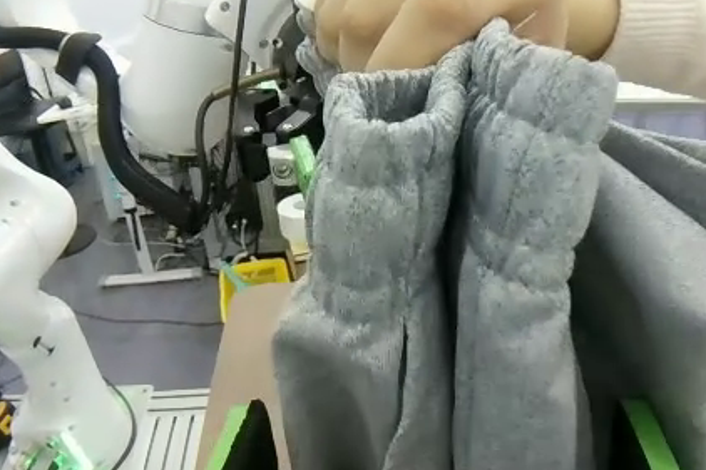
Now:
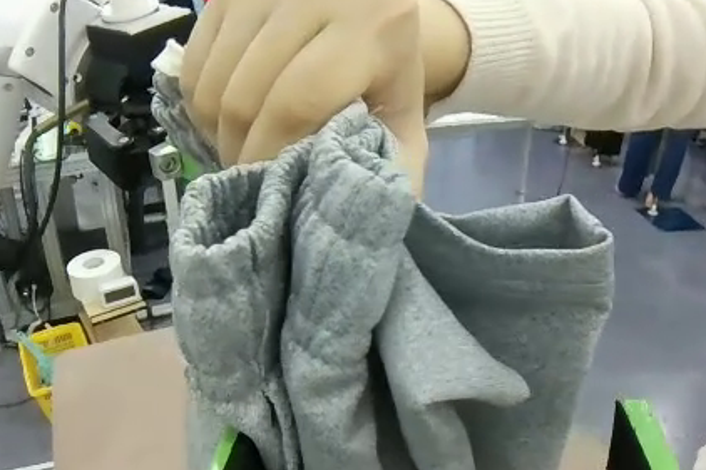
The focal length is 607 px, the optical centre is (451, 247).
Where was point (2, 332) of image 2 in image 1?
[206, 259]
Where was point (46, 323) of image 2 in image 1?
[251, 256]
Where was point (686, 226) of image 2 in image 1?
out of view
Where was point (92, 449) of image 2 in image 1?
[249, 382]
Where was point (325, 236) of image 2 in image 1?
moved
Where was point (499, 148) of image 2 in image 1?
out of view
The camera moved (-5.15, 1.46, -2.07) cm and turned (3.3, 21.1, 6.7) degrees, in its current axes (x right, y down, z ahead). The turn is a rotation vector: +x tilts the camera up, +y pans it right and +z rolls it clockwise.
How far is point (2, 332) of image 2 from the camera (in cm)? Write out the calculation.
Same point in image 1: (206, 259)
Lens distortion: too large to triangulate
Depth by eye ≈ 195.3 cm
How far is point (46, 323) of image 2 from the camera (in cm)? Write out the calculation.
Same point in image 1: (251, 256)
Lens distortion: too large to triangulate
Depth by eye ≈ 191.3 cm
